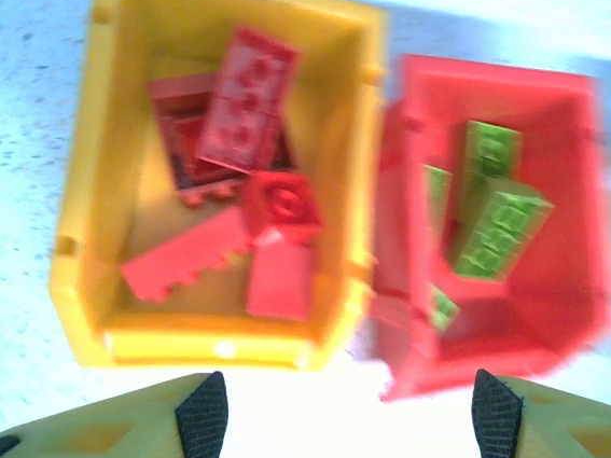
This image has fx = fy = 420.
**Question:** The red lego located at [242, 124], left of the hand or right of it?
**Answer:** left

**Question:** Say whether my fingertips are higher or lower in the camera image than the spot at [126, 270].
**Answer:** lower

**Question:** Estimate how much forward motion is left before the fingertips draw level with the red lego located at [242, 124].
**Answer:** 135 millimeters

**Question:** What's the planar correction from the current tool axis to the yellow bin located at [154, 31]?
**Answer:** left by 100 millimeters and up by 72 millimeters

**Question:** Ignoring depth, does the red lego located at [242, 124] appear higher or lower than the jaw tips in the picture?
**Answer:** higher

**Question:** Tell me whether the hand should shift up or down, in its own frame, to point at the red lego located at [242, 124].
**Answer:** up

